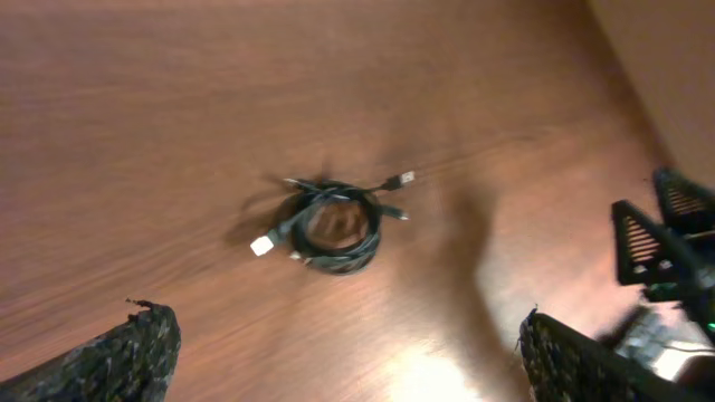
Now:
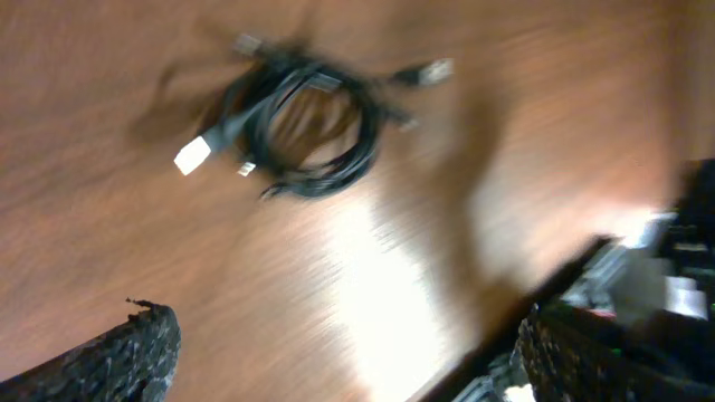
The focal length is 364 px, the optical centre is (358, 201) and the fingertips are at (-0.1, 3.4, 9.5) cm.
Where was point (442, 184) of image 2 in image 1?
[448, 262]
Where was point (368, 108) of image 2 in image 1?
[370, 210]
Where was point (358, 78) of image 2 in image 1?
[361, 194]
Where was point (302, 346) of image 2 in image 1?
[347, 399]
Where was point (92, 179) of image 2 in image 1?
[204, 268]
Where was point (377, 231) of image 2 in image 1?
[398, 301]
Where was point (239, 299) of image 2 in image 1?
[294, 355]
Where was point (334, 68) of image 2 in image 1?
[345, 190]
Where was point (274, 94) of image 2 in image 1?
[308, 207]
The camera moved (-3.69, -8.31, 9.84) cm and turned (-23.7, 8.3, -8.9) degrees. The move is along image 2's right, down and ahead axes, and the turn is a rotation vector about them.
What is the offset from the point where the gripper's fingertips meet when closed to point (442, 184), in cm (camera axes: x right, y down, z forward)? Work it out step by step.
Same point in image 1: (448, 262)
Lens distortion: small
Corrected for the turn = (448, 262) rotated by (23.7, -8.3, 8.9) degrees = (395, 119)
Shift in y = 119 - 184 = -65 px
Pixels from centre = 119 - 201 = -82 px
Depth = (focal length * move down - pixels from centre * move ahead) / shift = (364 * (-8.31) - (-82) * 9.84) / (-65) = (-3024.84 - (-806.88)) / (-65) = -2217.96 / (-65) = 34.1 cm
Right of the camera = (x - centre x) * depth / focal length = (442 - 358) * 34.1 / 364 = 7.9 cm
Down from the camera = (y - centre y) * depth / focal length = (184 - 201) * 34.1 / 364 = -1.6 cm
Offset = (right, down, depth) - fingertips = (7.9, -1.6, 34.1) - (-0.1, 3.4, 9.5) = (8.0, -5.0, 24.6) cm
Would closing now pinch that exact spot? no
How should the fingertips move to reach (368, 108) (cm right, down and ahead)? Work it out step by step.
Same point in image 1: (370, 210)
Lens distortion: small
Corrected for the turn = (370, 210) rotated by (23.7, -8.3, 8.9) degrees = (326, 49)
Shift in y = 49 - 108 = -59 px
Pixels from centre = 49 - 201 = -152 px
Depth = (focal length * move down - pixels from centre * move ahead) / shift = (364 * (-8.31) - (-152) * 9.84) / (-59) = (-3024.84 - (-1495.68)) / (-59) = -1529.16 / (-59) = 25.9 cm
Right of the camera = (x - centre x) * depth / focal length = (368 - 358) * 25.9 / 364 = 0.7 cm
Down from the camera = (y - centre y) * depth / focal length = (108 - 201) * 25.9 / 364 = -6.6 cm
Offset = (right, down, depth) - fingertips = (0.7, -6.6, 25.9) - (-0.1, 3.4, 9.5) = (0.8, -10.0, 16.4) cm
Would closing now pinch that exact spot? no
